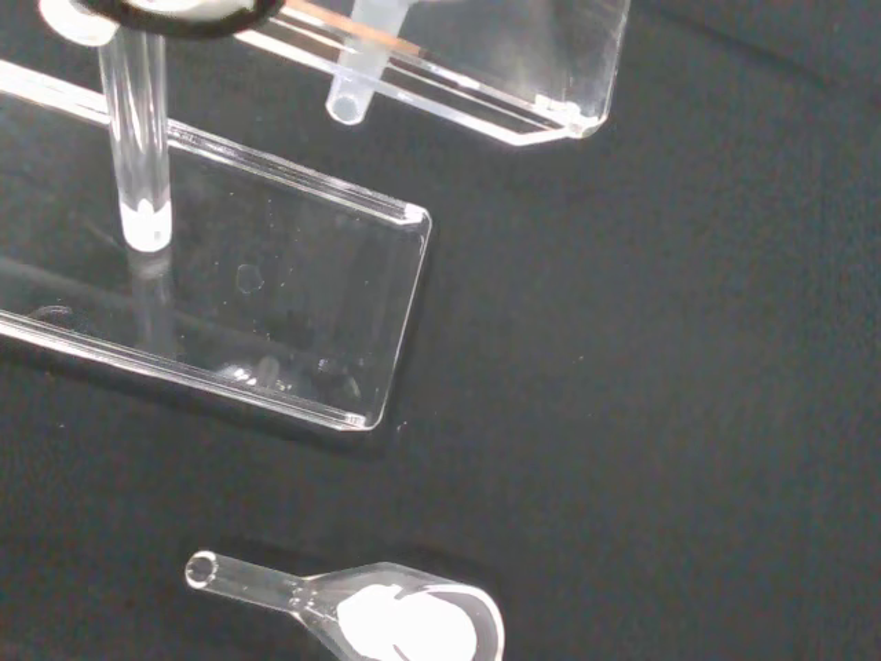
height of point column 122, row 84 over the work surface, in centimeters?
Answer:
Approx. 10.1 cm
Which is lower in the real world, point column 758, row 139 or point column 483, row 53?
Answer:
Point column 758, row 139
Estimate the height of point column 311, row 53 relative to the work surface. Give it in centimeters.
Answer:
Approx. 18.0 cm
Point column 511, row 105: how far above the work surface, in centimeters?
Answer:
Approx. 18.5 cm
